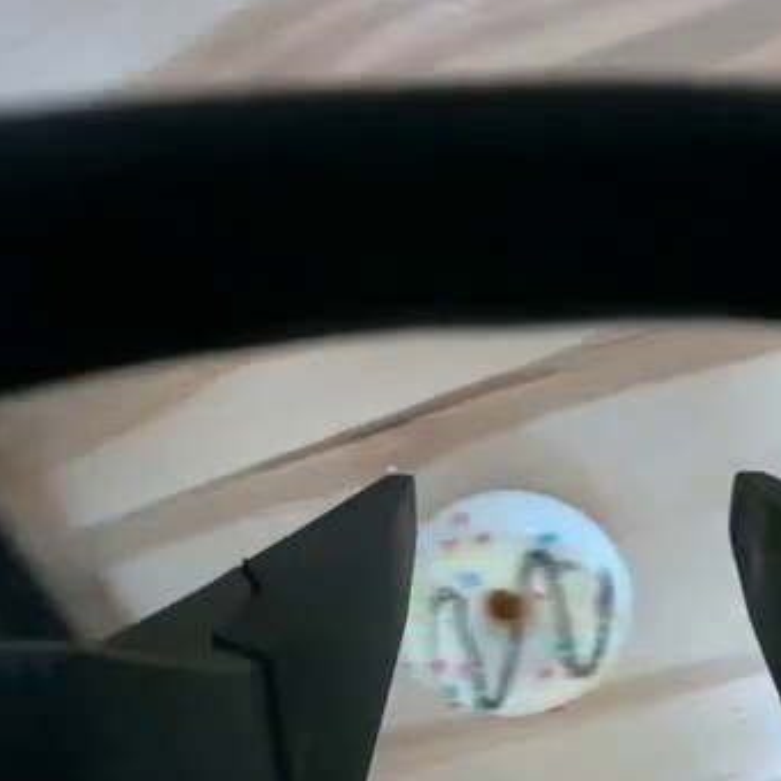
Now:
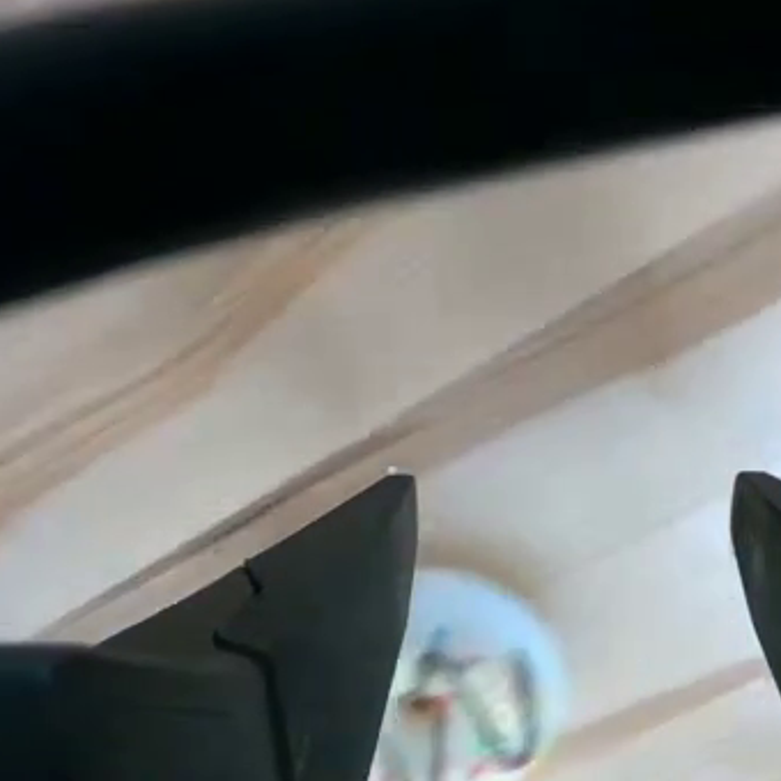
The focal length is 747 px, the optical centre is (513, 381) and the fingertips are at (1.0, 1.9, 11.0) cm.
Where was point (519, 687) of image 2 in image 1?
[601, 599]
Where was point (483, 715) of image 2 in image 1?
[565, 619]
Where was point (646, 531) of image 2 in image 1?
[713, 484]
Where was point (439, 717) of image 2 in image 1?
[522, 619]
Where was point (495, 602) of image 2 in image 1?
[578, 523]
